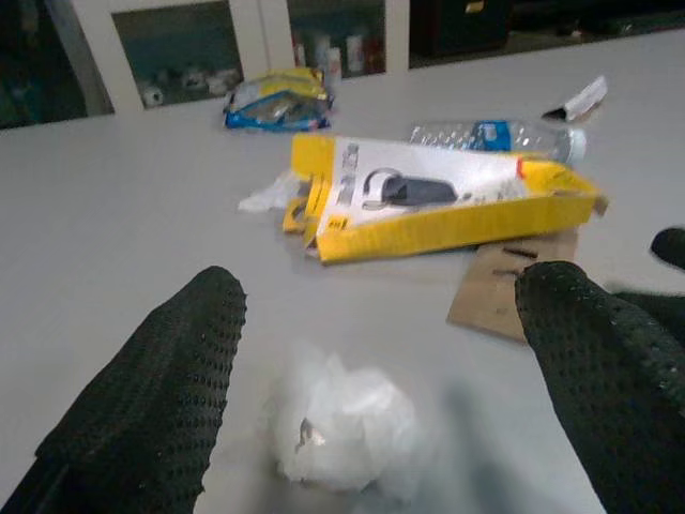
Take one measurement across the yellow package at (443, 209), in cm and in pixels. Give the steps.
Real span: about 19.2 cm
Opposite edges: (307, 197), (584, 222)
Span in pixels = sqrt((584 - 307)^2 + (222 - 197)^2) = 278 px
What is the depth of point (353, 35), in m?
1.024
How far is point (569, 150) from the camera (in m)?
0.370
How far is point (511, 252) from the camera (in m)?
0.288
